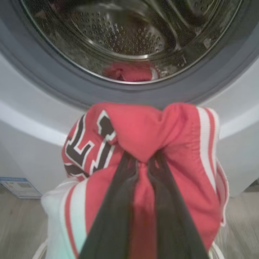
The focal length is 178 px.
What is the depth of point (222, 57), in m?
0.231
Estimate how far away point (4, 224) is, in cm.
44.7
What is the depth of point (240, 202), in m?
0.514
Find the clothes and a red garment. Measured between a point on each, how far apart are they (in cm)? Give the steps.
Clothes: pixel (142, 129), depth ≈ 9.2 cm
Red garment: pixel (130, 71), depth ≈ 35.9 cm
Offset in the image plane ≈ 11.5 cm
Depth offset = 35.9 − 9.2 = 26.7 cm
Total distance = √(offset in the image plane² + depth offset²) = √(11.5² + 26.7²) = 29.1 cm
